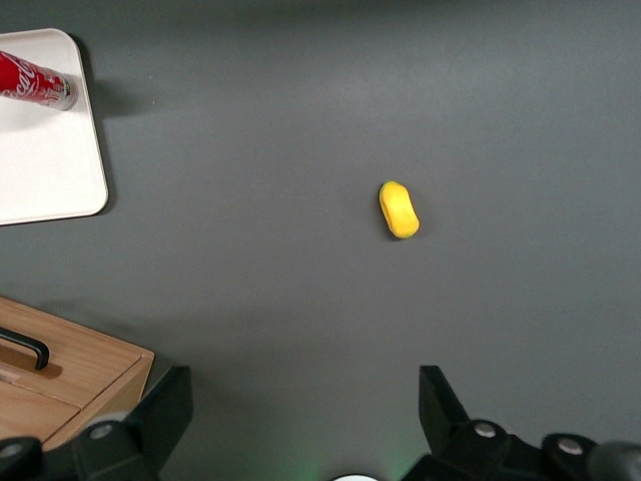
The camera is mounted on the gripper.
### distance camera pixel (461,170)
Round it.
Roughly 58 centimetres from the viewpoint.

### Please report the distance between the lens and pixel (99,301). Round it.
The depth is 61 centimetres.

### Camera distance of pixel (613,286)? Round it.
Around 61 centimetres.

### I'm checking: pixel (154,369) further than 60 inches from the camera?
no

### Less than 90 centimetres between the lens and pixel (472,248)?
yes

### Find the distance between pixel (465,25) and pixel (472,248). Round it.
Looks like 33 centimetres.

